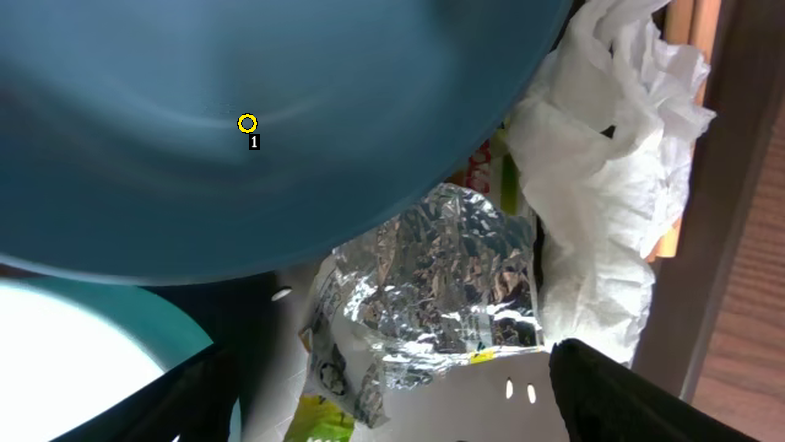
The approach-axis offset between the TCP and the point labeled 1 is 6.4 cm.
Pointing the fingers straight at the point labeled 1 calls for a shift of 4.9 cm left and 4.3 cm up.
